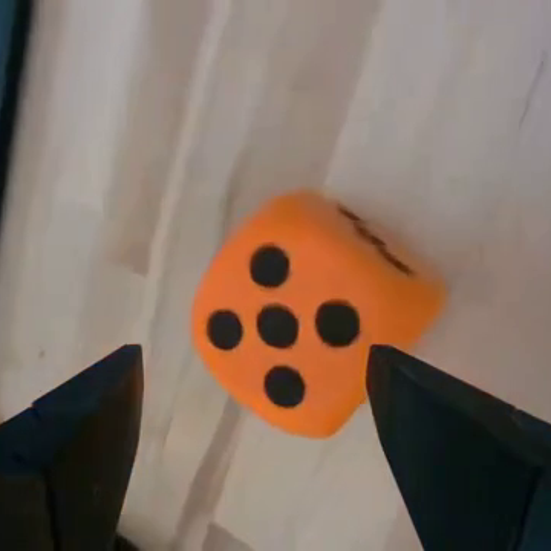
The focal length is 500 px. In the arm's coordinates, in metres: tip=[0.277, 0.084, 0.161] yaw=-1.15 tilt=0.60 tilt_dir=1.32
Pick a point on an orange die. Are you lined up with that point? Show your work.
Orange die: at (314, 291)
Where the gripper would land if it went straight down: (340, 335)
Gap right in the picture ≈ -0.009 m
Gap up in the picture ≈ 0.016 m
Picture right, in the arm's axes = (cos(yaw), sin(yaw)) = (cos(-1.15), sin(-1.15)) = (0.408, -0.913)
Picture up, in the arm's axes = (-sin(yaw), cos(yaw)) = (0.913, 0.408)
Move = gap right * picture right + gap up * picture up = -0.009 * (0.408, -0.913) + 0.016 * (0.913, 0.408) = (0.011, 0.015) m
Goal = tip + move = (0.277, 0.084) + (0.011, 0.015) = (0.288, 0.099) m
Distance to move = sqrt(0.011^2 + 0.015^2) = 0.019 m
Lined up (within 0.02 m)? 0.019 < 0.02, so yes
